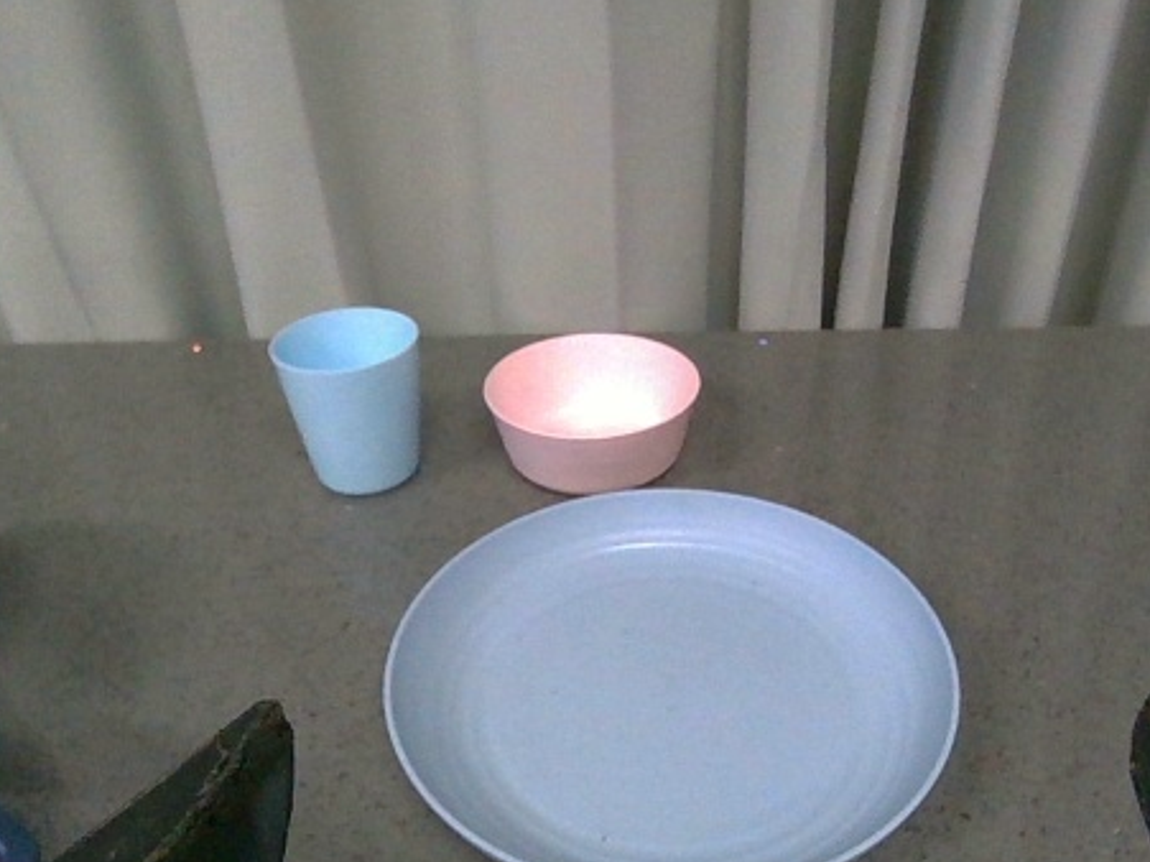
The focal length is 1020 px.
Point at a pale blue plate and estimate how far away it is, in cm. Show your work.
Location: (671, 689)
Endpoints: (383, 697), (962, 697)
Apparent size = 962 - 383 = 579 px
Physical size ≈ 21.9 cm
Depth = focal length · physical size / apparent size = 1020 · 21.9 / 579 = 38.6 cm
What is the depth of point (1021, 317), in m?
0.734
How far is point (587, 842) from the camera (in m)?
0.359
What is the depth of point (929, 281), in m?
0.707
